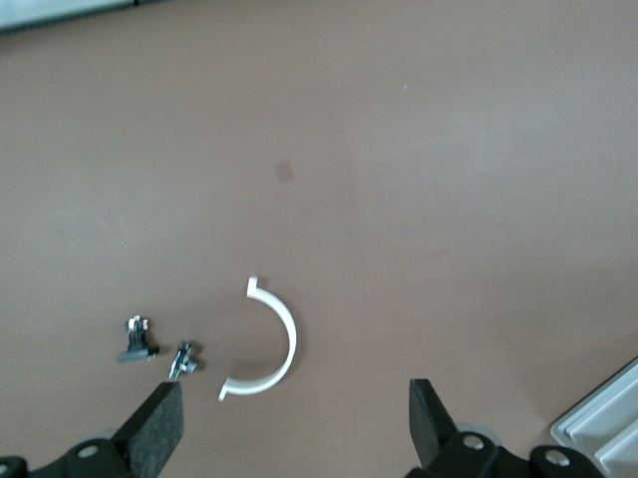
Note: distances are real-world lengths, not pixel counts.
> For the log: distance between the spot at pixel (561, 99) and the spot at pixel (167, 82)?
about 57.9 cm
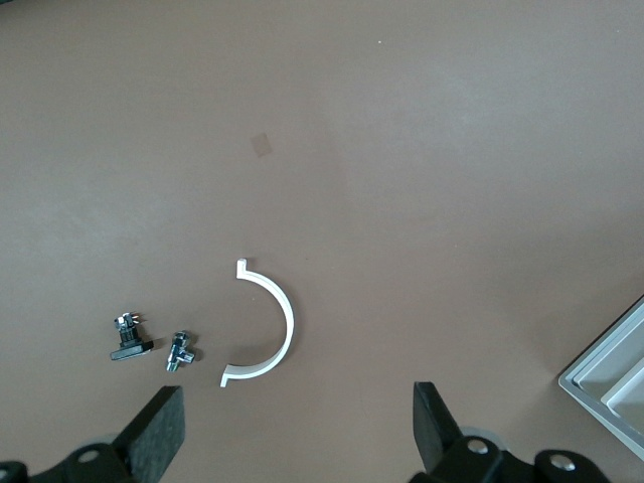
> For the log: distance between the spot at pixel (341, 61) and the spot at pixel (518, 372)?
about 52.5 cm
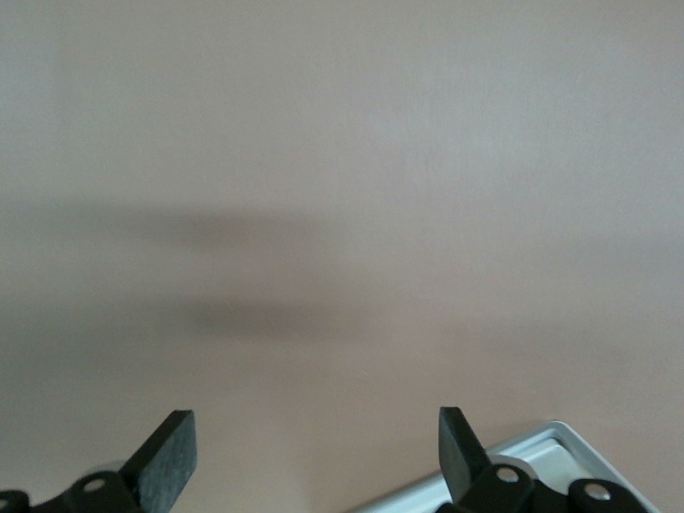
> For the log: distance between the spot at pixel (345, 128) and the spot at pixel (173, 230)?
about 17.0 cm
